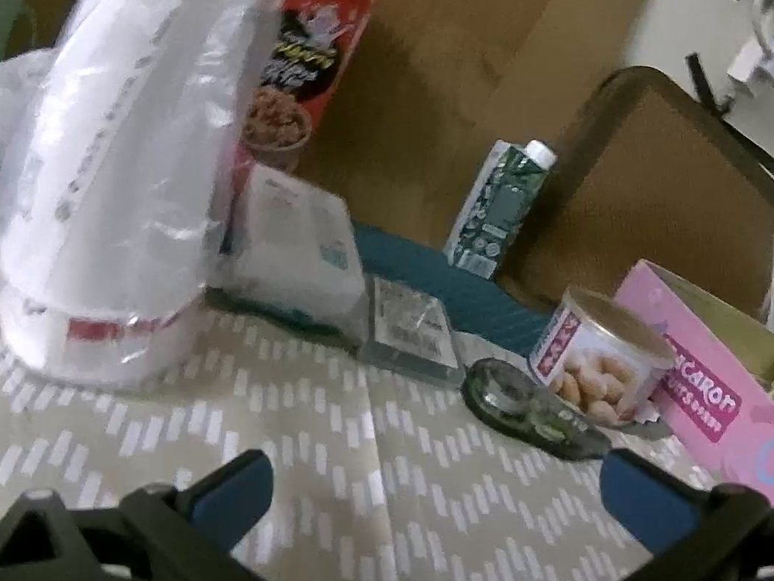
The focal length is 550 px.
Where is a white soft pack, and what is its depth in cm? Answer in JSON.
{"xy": [298, 242], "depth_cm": 25.0}
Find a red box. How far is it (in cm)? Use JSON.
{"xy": [313, 58], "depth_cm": 32.8}
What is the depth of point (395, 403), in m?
0.24
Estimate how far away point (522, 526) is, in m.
0.21
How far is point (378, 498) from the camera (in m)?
0.19
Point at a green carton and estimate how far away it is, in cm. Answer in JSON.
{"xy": [500, 205], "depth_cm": 46.6}
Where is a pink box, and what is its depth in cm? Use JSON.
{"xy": [725, 404], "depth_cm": 33.0}
